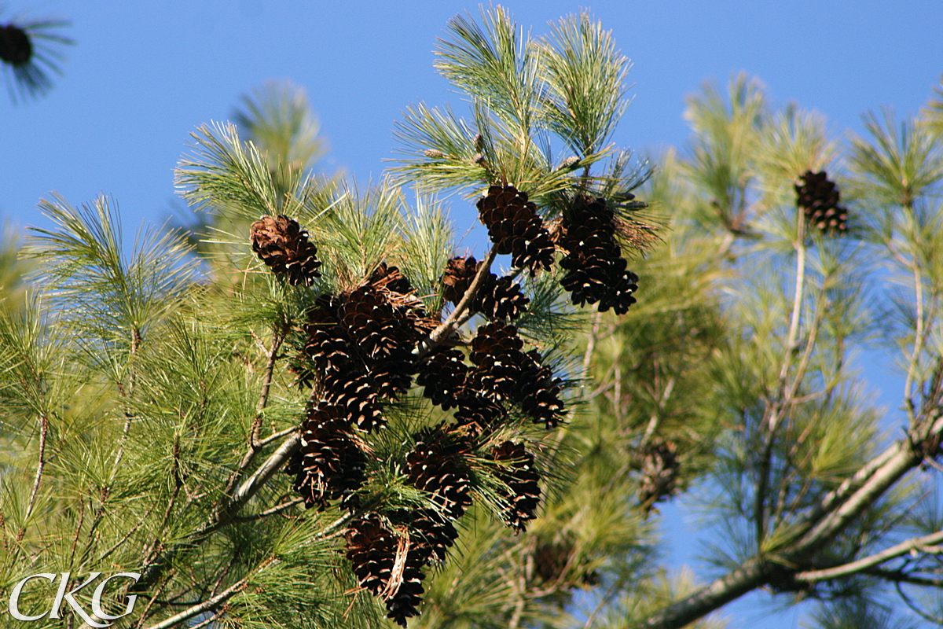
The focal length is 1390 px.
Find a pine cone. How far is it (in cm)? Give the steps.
Pixel: (595, 259)
Endpoints: (578, 199), (617, 313)
Apparent size = sqrt((617 - 578)^2 + (313 - 199)^2) = 120 px
True size ≈ 11.0 cm
Depth = focal length * true size / apparent size = 1390 * 11.0 / 120 = 127.4 cm
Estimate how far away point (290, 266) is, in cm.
122.1
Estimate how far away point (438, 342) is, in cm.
124.6
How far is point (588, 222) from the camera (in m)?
1.270
